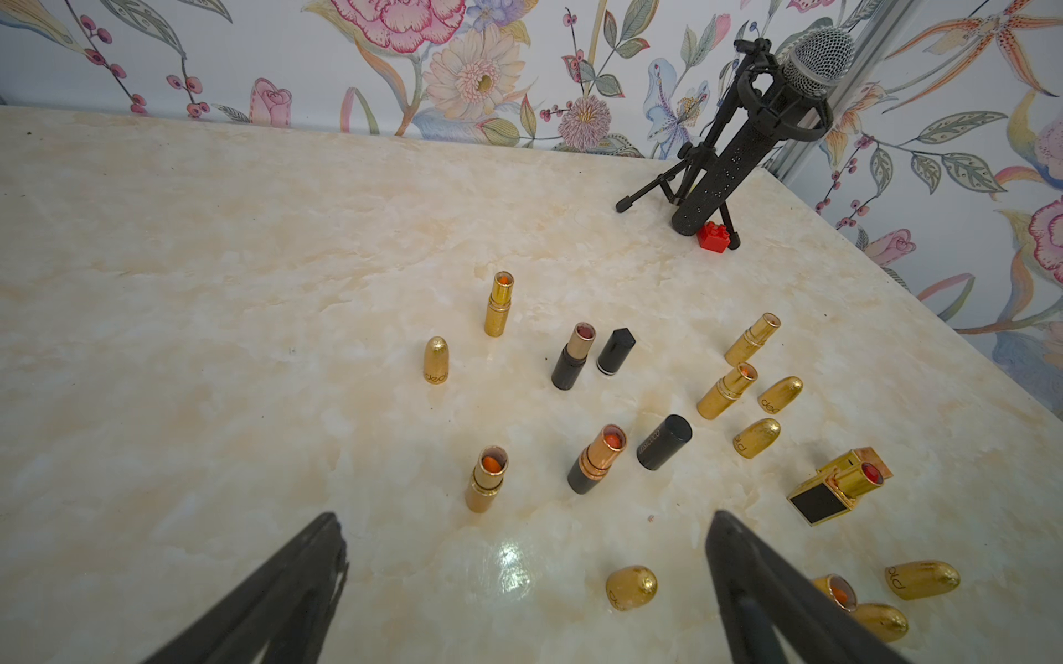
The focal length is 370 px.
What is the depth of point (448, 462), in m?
0.26
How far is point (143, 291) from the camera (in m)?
0.28
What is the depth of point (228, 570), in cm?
19.6
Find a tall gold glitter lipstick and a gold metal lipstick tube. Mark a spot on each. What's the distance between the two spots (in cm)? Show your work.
Tall gold glitter lipstick: at (504, 280), depth: about 29.9 cm
Gold metal lipstick tube: at (728, 388), depth: about 30.1 cm
Difference across the image: about 19.9 cm
Depth difference = 30.1 - 29.9 = 0.2 cm
Straight-line distance = sqrt(difference across the image^2 + depth difference^2) = sqrt(19.9^2 + 0.2^2) = 19.9 cm
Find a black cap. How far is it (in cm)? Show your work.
Pixel: (622, 342)
Edges: (601, 371), (628, 330)
Size in the image = sqrt((628 - 601)^2 + (371 - 330)^2) = 49 px
Physical size: about 4.2 cm
Distance from the camera = focal length * physical size / size in the image = 370 * 4.2 / 49 = 31.7 cm
